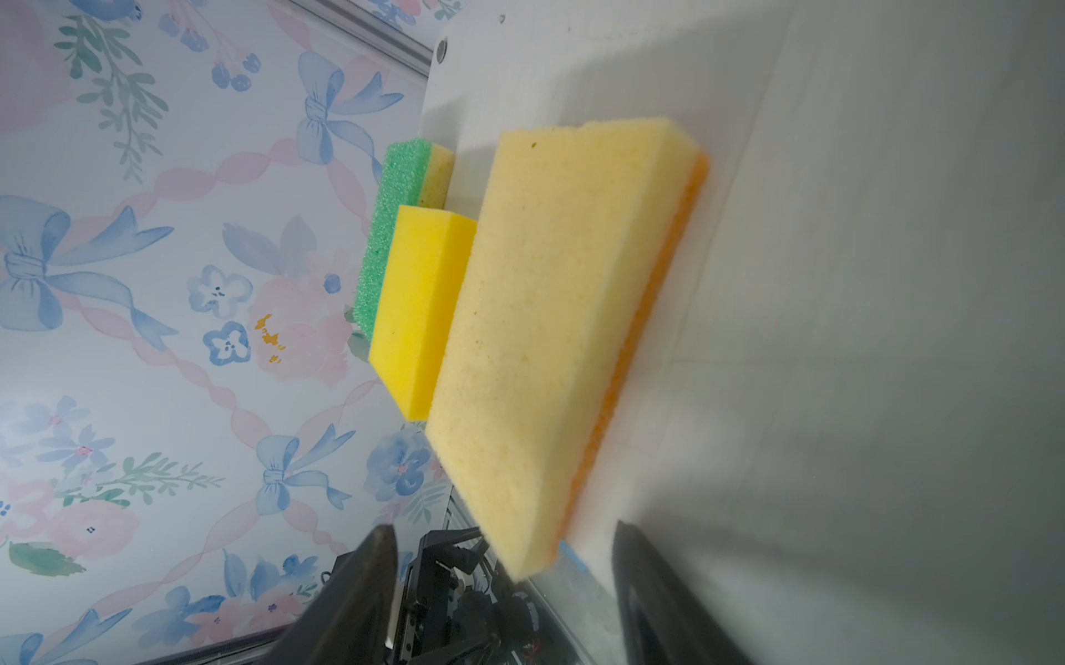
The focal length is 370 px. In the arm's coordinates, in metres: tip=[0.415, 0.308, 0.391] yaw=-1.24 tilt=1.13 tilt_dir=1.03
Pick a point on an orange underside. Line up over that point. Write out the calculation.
Orange underside: pixel (700, 169)
Where the gripper would land: (552, 535)
Error right in the image: about 0.054 m
Error up in the image: about 0.082 m
Image right, in the arm's axes = (cos(yaw), sin(yaw)) = (cos(-1.24), sin(-1.24)) = (0.325, -0.946)
Image up, in the arm's axes = (-sin(yaw), cos(yaw)) = (0.946, 0.325)
Move = error right * image right + error up * image up = 0.054 * (0.325, -0.946) + 0.082 * (0.946, 0.325) = (0.095, -0.024) m
Goal = tip + move = (0.415, 0.308) + (0.095, -0.024) = (0.510, 0.284) m
Distance to move = sqrt(0.095^2 + (-0.024)^2) = 0.098 m
Lined up to begin with (within 0.02 m)? 0.098 >= 0.02, so no
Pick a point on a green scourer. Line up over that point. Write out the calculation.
Green scourer: pixel (416, 174)
Where the gripper would land: (552, 535)
Error right in the image: about -0.082 m
Error up in the image: about 0.160 m
Image right, in the arm's axes = (cos(yaw), sin(yaw)) = (cos(-1.24), sin(-1.24)) = (0.325, -0.946)
Image up, in the arm's axes = (-sin(yaw), cos(yaw)) = (0.946, 0.325)
Move = error right * image right + error up * image up = -0.082 * (0.325, -0.946) + 0.160 * (0.946, 0.325) = (0.125, 0.130) m
Goal = tip + move = (0.415, 0.308) + (0.125, 0.130) = (0.540, 0.438) m
Distance to move = sqrt(0.125^2 + 0.130^2) = 0.180 m
Lined up to begin with (within 0.02 m)? 0.180 >= 0.02, so no
